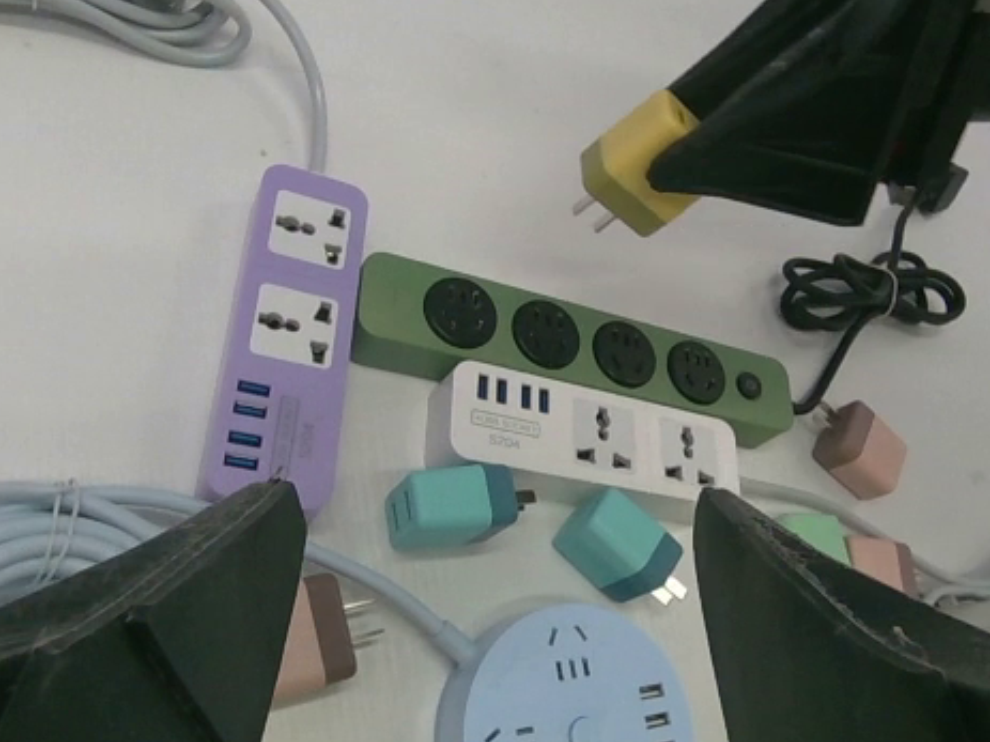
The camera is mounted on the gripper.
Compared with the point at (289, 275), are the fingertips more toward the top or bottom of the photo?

bottom

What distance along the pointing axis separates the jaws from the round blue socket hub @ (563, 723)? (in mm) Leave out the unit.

31

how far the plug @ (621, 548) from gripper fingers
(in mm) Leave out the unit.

230

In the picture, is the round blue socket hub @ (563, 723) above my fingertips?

no

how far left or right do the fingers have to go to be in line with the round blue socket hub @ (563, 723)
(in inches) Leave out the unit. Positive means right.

+0.8

